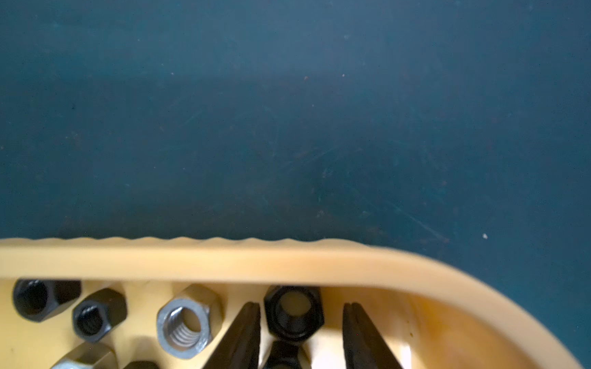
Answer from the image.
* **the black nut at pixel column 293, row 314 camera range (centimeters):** 10.0
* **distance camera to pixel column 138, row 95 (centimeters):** 11.7
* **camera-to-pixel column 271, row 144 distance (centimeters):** 11.1
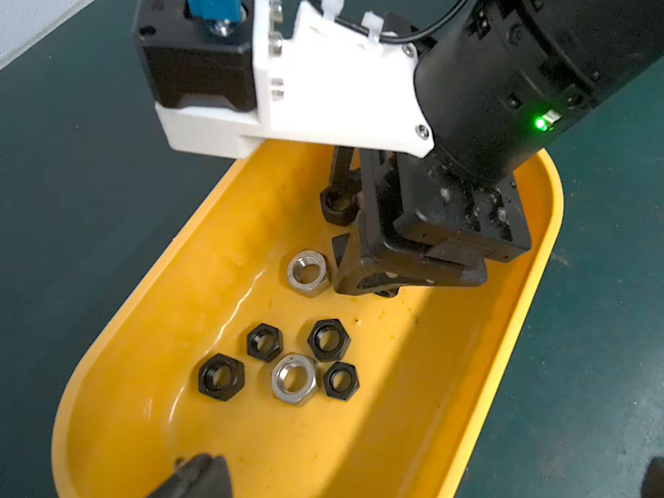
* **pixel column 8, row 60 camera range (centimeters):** 39.1
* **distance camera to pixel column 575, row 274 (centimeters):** 25.4
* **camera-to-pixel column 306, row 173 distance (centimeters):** 28.9
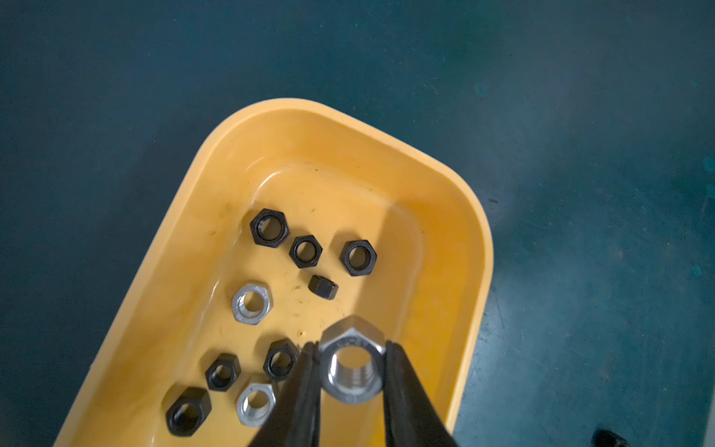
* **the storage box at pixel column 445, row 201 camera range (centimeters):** 15.5
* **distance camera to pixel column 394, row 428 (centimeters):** 6.6
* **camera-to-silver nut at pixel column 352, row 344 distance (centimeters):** 8.5
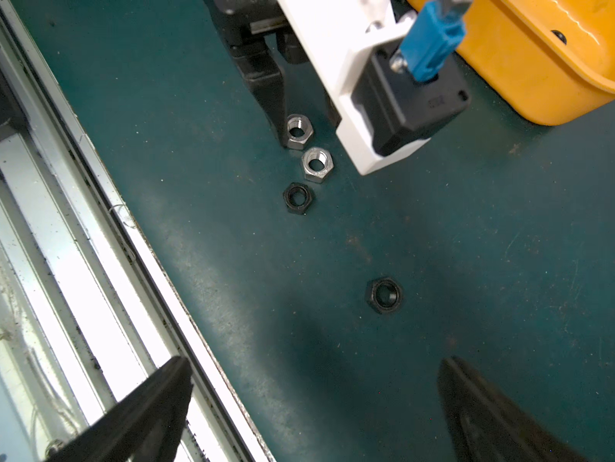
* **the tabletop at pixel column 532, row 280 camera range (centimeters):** 21.8
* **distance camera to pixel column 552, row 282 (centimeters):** 22.0
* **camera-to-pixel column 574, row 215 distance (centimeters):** 23.5
